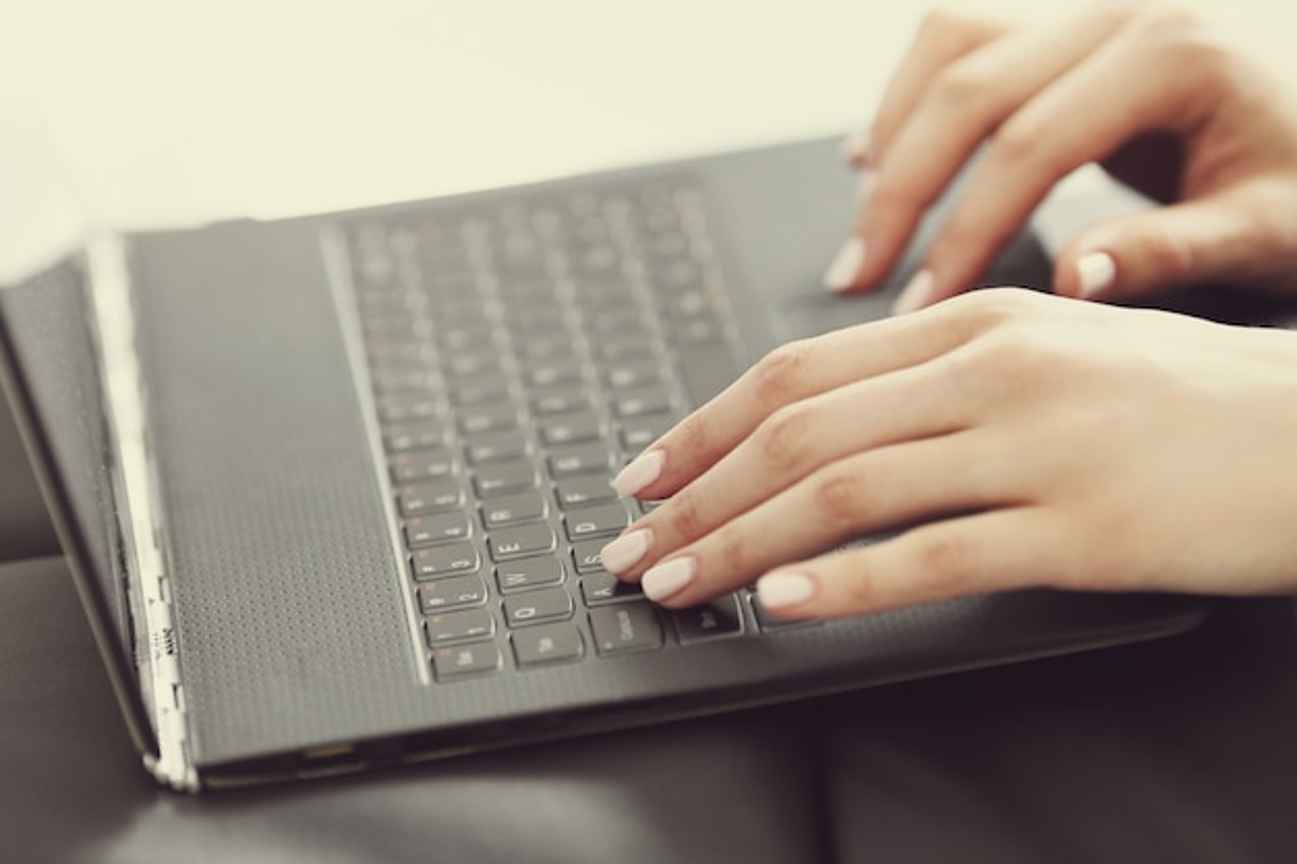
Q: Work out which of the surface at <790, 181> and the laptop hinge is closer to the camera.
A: the laptop hinge
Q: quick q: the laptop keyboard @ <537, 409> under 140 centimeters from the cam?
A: yep
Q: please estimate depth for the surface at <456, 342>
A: 74.6 centimeters
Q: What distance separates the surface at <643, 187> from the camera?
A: 79.8 centimeters
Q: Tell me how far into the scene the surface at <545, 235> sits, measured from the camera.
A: 78.2 centimeters
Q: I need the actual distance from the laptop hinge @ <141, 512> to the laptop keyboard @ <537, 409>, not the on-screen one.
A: 11.6 centimeters
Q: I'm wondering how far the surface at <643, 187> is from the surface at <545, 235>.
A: 3.8 centimeters
